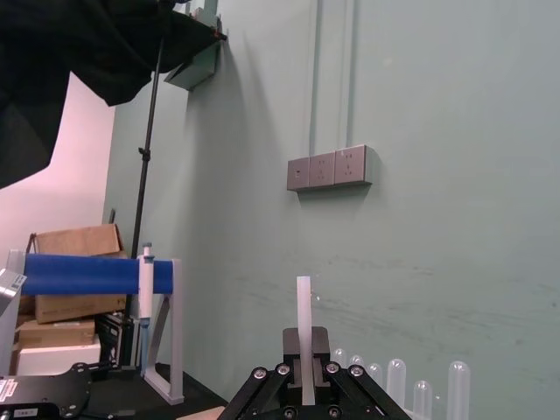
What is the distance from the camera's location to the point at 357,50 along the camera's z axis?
0.890m

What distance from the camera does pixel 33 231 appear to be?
2.198 meters

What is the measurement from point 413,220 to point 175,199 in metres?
1.155

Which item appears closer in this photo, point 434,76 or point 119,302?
point 434,76

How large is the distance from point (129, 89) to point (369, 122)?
896 mm

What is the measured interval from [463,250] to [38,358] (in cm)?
169.6

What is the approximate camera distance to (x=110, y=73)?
3.915ft

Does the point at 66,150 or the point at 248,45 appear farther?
the point at 66,150

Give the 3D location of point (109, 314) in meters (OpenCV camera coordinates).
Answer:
(-0.887, 0.506, 1.748)

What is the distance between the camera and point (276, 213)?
1.052m

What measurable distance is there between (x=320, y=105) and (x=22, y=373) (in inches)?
63.29

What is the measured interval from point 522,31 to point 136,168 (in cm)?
197.5

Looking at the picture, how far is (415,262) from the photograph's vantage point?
0.713m

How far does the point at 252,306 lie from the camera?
3.573 ft

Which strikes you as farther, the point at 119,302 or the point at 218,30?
the point at 119,302

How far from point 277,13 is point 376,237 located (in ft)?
2.815

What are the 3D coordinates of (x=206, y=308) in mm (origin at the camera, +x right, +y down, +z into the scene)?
(-289, 348, 1287)

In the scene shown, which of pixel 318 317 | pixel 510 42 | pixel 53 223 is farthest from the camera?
pixel 53 223

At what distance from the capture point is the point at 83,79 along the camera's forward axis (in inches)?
46.06

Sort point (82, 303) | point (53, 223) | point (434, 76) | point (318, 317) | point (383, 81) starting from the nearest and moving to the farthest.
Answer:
point (434, 76)
point (383, 81)
point (318, 317)
point (82, 303)
point (53, 223)

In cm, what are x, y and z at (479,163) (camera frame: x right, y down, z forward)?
(36.8, -9.8, 64.1)

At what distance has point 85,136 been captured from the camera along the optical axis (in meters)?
2.389

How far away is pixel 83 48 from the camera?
1.118m
